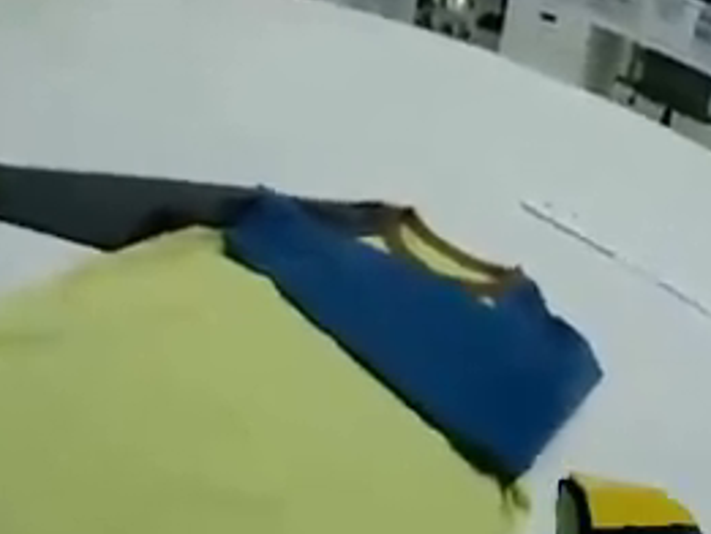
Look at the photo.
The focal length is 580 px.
Compute the depth of the spot at pixel column 235, row 12 in camera coordinates. Roughly is fine.
45 inches.
Depth to the spot at pixel column 194, row 31, please. Roughly is fine.
39 inches.
Could you figure out which of the spot at pixel column 143, row 189 and the spot at pixel column 99, row 50 is farther away?
The spot at pixel column 99, row 50.
So how far away from us is the spot at pixel column 164, row 374 in this picture? Roughly is fine.
14 inches.
What's the distance between the spot at pixel column 164, row 374 and the spot at pixel column 249, row 249? Roughly is fine.
6 inches.
which one is more distant the spot at pixel column 322, row 143 or the spot at pixel column 249, row 249
The spot at pixel column 322, row 143.
